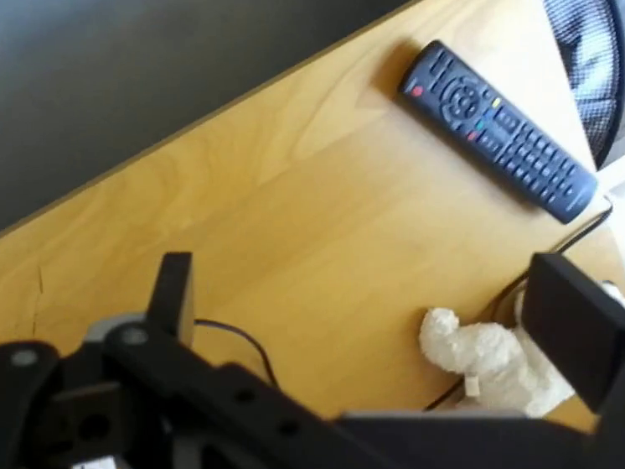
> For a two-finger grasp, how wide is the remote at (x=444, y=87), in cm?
Somewhere near 4.7 centimetres.
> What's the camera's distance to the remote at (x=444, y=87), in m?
I'd estimate 0.474 metres.
